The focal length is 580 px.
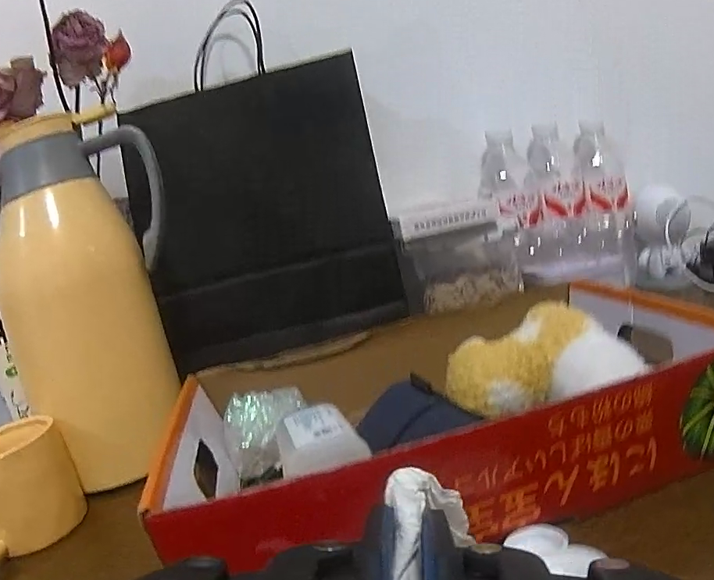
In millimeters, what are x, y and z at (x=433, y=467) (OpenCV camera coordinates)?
(32, 75, 237)

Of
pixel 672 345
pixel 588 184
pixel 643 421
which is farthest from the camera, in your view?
pixel 588 184

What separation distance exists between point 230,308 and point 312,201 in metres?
0.136

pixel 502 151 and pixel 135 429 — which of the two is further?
pixel 502 151

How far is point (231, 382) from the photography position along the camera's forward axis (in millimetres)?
448

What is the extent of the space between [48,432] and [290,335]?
27.2cm

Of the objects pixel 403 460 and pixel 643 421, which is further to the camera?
pixel 643 421

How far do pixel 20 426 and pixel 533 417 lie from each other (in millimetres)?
407

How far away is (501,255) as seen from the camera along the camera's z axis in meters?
0.591

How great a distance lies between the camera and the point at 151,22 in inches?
25.36

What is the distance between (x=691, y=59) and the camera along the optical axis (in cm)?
71.5

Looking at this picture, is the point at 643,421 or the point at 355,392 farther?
the point at 355,392

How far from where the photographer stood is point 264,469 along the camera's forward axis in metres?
0.381

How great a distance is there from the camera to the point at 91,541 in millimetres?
355

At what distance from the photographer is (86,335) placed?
42.8cm

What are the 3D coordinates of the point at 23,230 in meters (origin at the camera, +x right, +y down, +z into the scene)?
(-0.271, -0.057, 0.418)

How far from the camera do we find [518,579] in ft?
0.271

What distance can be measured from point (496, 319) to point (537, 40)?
434 millimetres

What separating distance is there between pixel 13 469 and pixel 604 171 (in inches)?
27.79

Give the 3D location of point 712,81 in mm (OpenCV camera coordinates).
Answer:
(520, -337, 723)

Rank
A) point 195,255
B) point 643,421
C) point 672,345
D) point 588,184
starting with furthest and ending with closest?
point 588,184, point 195,255, point 672,345, point 643,421

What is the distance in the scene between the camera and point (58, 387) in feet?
1.380

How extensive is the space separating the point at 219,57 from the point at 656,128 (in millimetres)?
586
